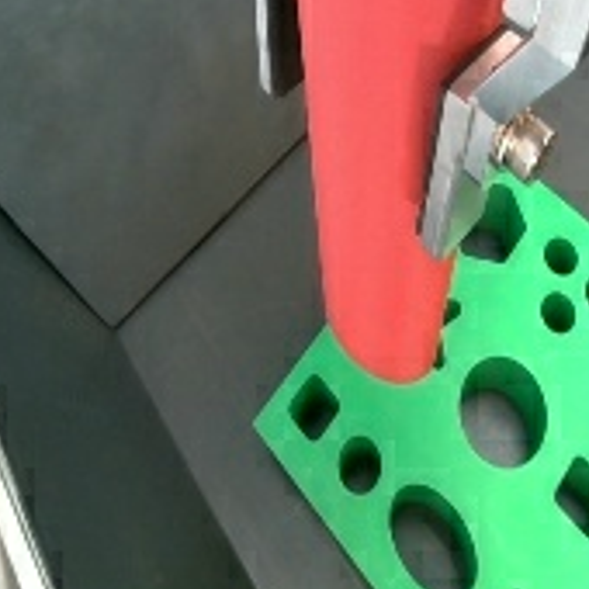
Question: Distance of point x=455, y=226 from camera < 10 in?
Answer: yes

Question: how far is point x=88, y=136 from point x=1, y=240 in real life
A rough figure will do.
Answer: approximately 3 in

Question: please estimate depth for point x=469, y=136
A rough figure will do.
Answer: approximately 5 in

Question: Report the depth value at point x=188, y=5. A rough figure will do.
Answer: approximately 16 in

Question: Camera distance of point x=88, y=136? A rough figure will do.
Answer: approximately 16 in

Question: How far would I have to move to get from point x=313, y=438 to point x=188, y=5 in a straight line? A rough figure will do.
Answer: approximately 10 in

